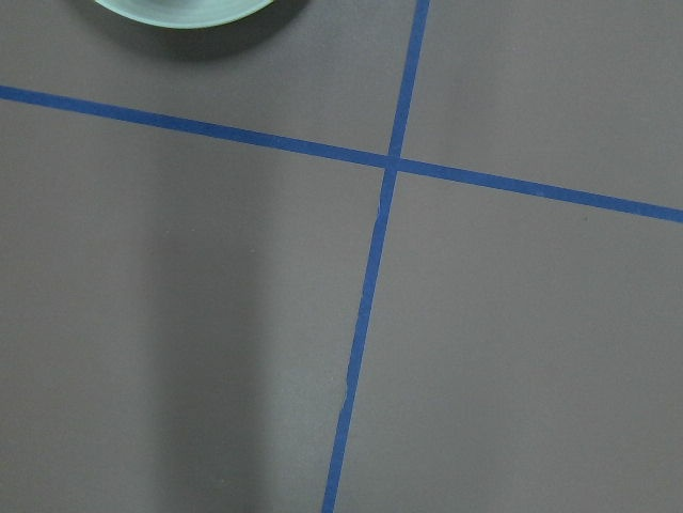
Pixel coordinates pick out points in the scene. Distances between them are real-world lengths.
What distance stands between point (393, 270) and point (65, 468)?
318mm

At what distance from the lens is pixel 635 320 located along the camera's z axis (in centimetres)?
41.2

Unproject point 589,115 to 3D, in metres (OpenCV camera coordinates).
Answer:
(0.199, -0.111, 0.395)

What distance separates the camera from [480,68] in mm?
389

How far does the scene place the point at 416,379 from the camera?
0.411 m

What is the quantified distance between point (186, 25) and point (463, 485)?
0.426 meters

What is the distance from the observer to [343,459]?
41.5 cm

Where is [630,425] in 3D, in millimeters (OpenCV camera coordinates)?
(247, 146, 420)

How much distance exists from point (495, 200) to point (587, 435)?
21.7 centimetres

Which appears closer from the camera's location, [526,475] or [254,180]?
[254,180]

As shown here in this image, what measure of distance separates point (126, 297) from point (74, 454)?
140 millimetres

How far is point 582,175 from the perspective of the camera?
1.311ft

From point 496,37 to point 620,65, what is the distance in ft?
0.337

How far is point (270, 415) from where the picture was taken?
0.410m

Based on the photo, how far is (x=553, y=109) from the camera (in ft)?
1.292

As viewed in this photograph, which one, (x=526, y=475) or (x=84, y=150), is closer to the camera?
(x=84, y=150)

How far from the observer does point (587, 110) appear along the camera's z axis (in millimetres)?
395

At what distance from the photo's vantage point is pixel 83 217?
15.36 inches

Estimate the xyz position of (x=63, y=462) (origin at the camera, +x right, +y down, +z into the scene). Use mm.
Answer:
(-231, 172, 408)

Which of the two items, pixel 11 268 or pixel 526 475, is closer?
pixel 11 268

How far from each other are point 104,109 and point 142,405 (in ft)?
0.785
